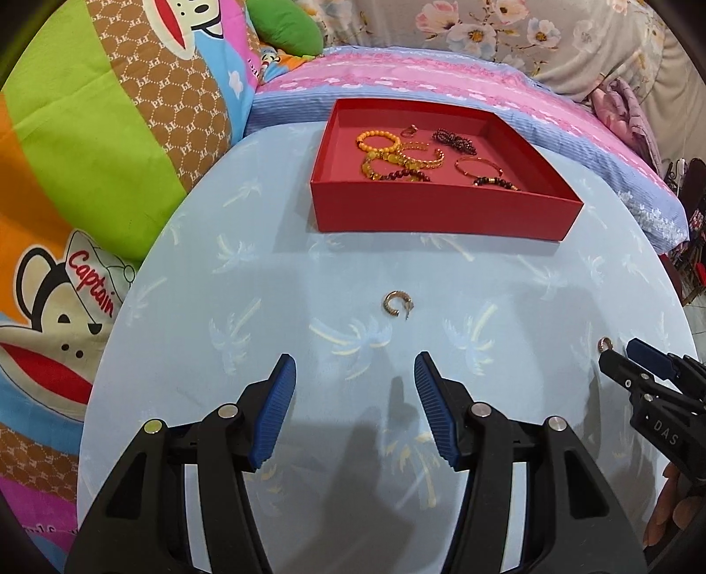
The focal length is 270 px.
From the camera's viewpoint, the farther of pixel (271, 141) and the red tray at pixel (441, 217) is pixel (271, 141).
In this image, the depth of pixel (536, 178) is roughly 23.8cm.
From the camera's viewpoint, the farther of the pale blue palm-print table at pixel (247, 283) and pixel (192, 397) is the pale blue palm-print table at pixel (247, 283).
The distance between the lens and pixel (465, 484) is 11.0cm.
